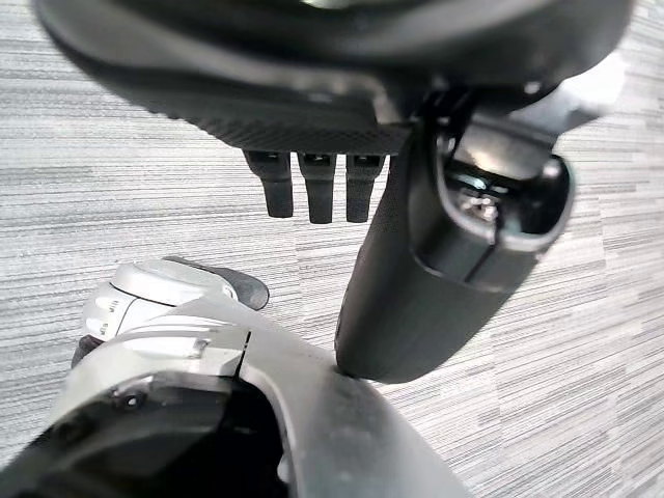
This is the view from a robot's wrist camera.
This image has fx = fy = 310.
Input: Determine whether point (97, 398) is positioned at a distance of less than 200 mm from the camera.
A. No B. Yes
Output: B.
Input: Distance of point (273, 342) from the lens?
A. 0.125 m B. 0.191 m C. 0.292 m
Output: A.
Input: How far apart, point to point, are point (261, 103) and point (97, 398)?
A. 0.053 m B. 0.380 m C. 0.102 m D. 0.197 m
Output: C.
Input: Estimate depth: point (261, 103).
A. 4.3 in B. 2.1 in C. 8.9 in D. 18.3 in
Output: B.
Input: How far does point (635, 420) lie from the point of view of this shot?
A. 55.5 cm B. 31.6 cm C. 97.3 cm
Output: C.
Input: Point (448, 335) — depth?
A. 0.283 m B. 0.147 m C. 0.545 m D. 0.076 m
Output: D.
